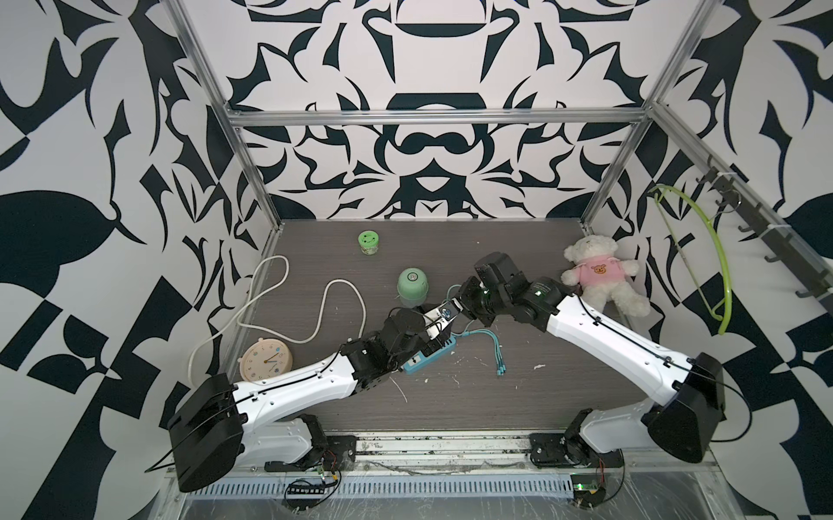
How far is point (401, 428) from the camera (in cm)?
78.9
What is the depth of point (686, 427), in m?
0.407
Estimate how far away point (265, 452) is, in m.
0.528
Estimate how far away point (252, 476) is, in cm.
72.3
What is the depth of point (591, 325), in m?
0.494
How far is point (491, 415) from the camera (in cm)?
80.9
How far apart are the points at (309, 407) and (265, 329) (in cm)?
50.4
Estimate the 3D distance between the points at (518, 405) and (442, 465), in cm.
23.7
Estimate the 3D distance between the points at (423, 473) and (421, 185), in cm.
84.2
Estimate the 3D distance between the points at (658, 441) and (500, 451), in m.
0.395
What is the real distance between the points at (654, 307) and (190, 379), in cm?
124.1
